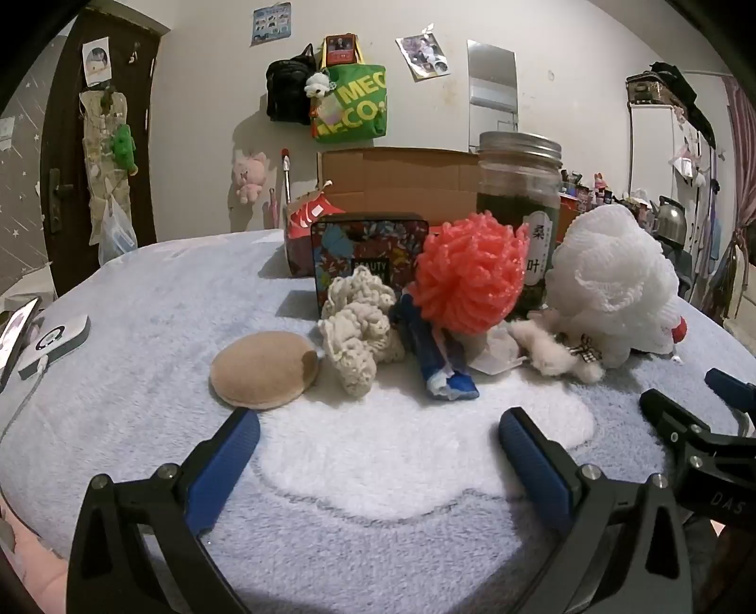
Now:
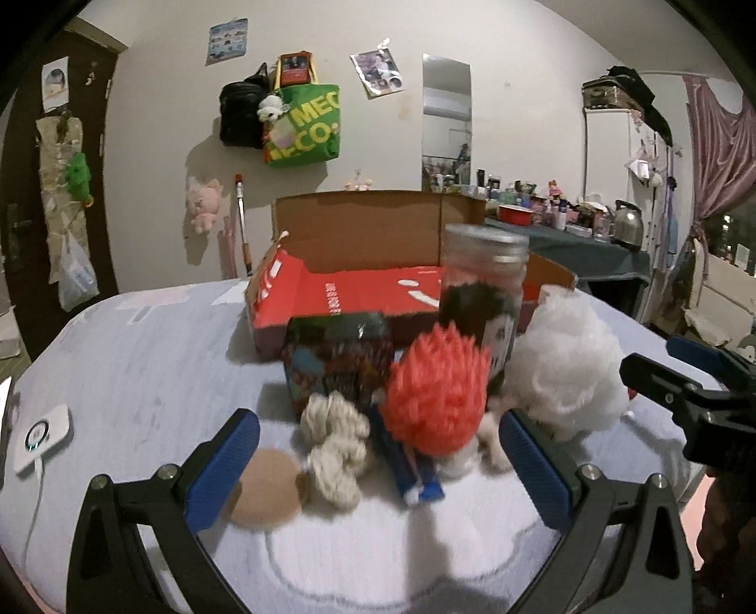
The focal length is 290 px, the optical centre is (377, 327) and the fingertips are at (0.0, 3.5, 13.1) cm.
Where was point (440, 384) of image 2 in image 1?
[473, 230]
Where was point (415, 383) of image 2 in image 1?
[447, 232]
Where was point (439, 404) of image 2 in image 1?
[472, 247]
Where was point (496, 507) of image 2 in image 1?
[541, 415]
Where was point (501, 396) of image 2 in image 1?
[542, 310]
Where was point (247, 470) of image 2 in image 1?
[250, 345]
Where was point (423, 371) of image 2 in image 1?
[455, 226]
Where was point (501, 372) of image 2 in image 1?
[541, 281]
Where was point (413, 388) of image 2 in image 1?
[444, 236]
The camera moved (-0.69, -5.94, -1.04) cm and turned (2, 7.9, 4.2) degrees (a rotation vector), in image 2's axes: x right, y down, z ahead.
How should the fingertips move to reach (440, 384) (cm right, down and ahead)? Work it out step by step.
In image 1: (473, 230)
Lens distortion: small
With the camera's turn undone = (473, 230) rotated by (-2, -7.9, -4.2) degrees = (423, 239)
Shift in y = 239 - 384 = -145 px
Pixels from centre = 239 - 327 = -88 px
Depth = (focal length * move down - pixels from centre * move ahead) / shift = (290 * (-5.94) - (-88) * (-1.04)) / (-145) = (-1722.6 - 91.52) / (-145) = -1814.12 / (-145) = 12.5 cm
Right of the camera = (x - centre x) * depth / focal length = (440 - 377) * 12.5 / 290 = 2.7 cm
Down from the camera = (y - centre y) * depth / focal length = (384 - 327) * 12.5 / 290 = 2.5 cm
From the fingertips = (right, down, depth) - fingertips = (2.7, 2.5, 12.5) - (0.0, 3.5, 13.1) = (2.7, -1.0, -0.6) cm
Between the fingers? maybe
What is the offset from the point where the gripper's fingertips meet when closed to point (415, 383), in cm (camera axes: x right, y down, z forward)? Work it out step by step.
In image 1: (447, 232)
Lens distortion: small
With the camera's turn undone = (447, 232) rotated by (-2, -7.9, -4.2) degrees = (399, 242)
Shift in y = 242 - 383 = -141 px
Pixels from centre = 242 - 327 = -85 px
Depth = (focal length * move down - pixels from centre * move ahead) / shift = (290 * (-5.94) - (-85) * (-1.04)) / (-141) = (-1722.6 - 88.4) / (-141) = -1811 / (-141) = 12.8 cm
Right of the camera = (x - centre x) * depth / focal length = (415 - 377) * 12.8 / 290 = 1.7 cm
Down from the camera = (y - centre y) * depth / focal length = (383 - 327) * 12.8 / 290 = 2.5 cm
From the fingertips = (right, down, depth) - fingertips = (1.7, 2.5, 12.8) - (0.0, 3.5, 13.1) = (1.7, -1.0, -0.3) cm
Between the fingers? yes
